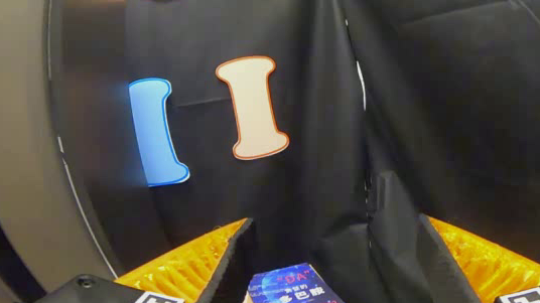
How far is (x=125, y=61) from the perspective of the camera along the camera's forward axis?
0.56 meters

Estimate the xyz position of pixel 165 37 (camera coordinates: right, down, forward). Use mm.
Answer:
(-294, -326, 789)

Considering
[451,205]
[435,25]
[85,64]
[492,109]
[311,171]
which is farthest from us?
[311,171]

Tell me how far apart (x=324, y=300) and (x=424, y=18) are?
71.0 centimetres

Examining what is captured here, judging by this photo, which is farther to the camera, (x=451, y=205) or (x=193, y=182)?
(x=193, y=182)

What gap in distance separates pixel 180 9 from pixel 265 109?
40.0 cm

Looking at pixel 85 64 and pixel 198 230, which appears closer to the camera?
pixel 85 64

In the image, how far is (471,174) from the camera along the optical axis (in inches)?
22.64

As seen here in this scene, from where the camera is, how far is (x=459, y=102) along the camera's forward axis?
0.55 meters

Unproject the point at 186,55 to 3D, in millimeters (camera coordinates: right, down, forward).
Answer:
(-233, -278, 816)

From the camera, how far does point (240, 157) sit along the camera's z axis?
912 millimetres

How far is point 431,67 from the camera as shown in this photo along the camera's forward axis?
591 mm

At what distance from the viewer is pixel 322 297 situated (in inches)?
24.47

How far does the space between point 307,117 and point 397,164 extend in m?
0.31

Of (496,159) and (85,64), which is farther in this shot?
(496,159)

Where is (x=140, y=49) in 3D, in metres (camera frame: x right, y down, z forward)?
(-0.357, -0.281, 0.773)

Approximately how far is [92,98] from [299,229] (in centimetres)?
81.3

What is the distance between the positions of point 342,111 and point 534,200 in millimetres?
612

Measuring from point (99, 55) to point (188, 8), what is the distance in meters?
0.49

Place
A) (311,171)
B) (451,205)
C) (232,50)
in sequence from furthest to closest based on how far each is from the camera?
(311,171) → (232,50) → (451,205)

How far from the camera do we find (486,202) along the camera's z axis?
551 mm

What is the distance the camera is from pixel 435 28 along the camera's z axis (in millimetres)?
538

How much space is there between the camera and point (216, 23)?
0.82 meters
